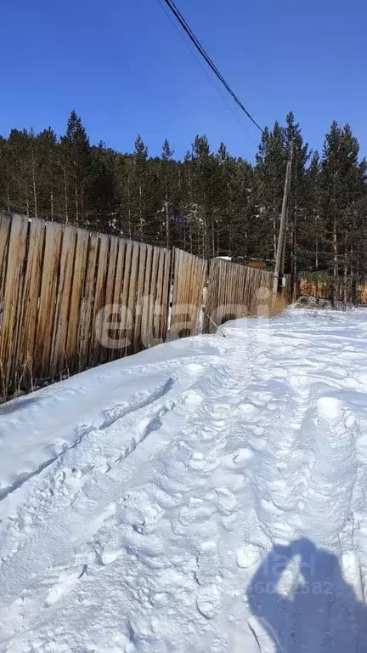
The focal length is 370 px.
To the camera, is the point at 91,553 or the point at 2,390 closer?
the point at 91,553

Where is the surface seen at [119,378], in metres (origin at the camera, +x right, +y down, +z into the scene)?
(-0.71, 0.58, 4.15)

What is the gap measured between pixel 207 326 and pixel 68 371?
459 centimetres

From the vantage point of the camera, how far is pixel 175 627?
144cm

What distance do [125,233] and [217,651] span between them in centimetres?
3170

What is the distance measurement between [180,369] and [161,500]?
8.35 ft

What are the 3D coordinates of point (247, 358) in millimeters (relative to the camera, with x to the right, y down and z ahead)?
(1001, 497, 5812)

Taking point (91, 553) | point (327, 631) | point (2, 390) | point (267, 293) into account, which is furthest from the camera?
point (267, 293)

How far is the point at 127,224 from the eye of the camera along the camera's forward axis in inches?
1203

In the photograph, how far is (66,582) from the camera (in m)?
1.62

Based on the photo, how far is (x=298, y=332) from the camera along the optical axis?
27.2 ft

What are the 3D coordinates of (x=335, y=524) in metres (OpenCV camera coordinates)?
(0.81, 1.06, 2.00)

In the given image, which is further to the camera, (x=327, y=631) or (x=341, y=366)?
(x=341, y=366)

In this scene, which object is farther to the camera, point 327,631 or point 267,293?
point 267,293

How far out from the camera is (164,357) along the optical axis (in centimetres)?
523

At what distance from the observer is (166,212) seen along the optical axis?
3189 centimetres

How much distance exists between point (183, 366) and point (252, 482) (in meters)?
2.54

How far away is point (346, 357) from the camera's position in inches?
216

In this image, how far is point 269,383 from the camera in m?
4.43

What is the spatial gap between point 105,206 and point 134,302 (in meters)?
25.3

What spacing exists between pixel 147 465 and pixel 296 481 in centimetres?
100

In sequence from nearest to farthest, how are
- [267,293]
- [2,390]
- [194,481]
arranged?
[194,481]
[2,390]
[267,293]

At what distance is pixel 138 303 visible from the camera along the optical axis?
567 centimetres
